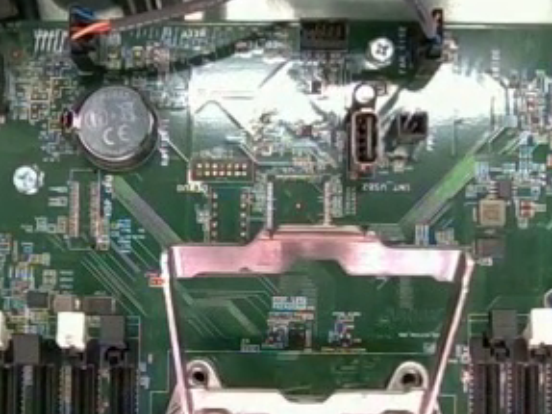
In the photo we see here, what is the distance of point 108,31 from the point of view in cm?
21.1

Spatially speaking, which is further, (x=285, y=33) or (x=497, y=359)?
(x=285, y=33)

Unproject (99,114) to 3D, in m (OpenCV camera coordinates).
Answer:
(-0.046, -0.024, 0.202)

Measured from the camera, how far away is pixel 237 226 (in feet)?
0.669

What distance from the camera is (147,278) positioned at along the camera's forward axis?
20.1 centimetres

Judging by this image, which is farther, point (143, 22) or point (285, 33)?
point (285, 33)

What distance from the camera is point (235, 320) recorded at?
200mm

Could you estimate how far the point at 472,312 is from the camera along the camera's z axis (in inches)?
7.85

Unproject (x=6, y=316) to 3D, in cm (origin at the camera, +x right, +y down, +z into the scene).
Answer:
(-7.2, 2.9, 19.9)

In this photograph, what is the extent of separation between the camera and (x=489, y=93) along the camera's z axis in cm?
21.0

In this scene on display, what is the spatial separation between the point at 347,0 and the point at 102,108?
0.078 m

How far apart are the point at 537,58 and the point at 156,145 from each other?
105 mm

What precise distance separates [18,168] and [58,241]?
0.075 ft

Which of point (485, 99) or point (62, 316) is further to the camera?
point (485, 99)

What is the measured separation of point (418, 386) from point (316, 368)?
2.7 centimetres

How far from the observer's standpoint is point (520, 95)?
0.210 metres

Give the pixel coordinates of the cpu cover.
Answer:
(318, 262)

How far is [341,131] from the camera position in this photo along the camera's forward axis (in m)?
0.208
